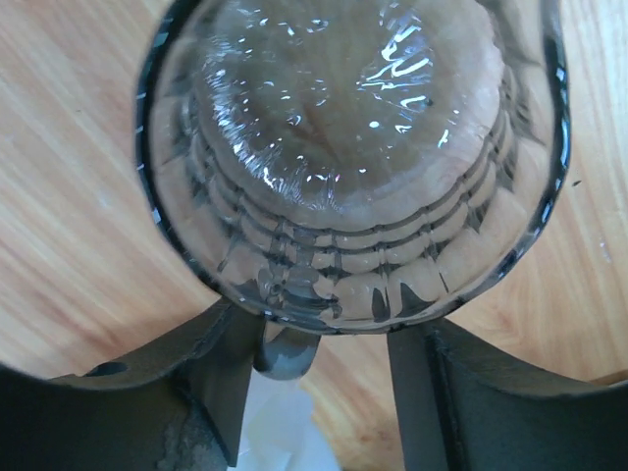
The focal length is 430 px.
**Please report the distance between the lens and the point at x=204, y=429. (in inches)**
3.1 in

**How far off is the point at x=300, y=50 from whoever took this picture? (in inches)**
5.7 in

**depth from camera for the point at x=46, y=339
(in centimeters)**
23.2 cm

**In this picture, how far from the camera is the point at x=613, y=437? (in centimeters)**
3.7 cm

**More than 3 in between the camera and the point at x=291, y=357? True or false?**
true

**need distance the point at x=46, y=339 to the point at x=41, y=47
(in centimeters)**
15.2 cm

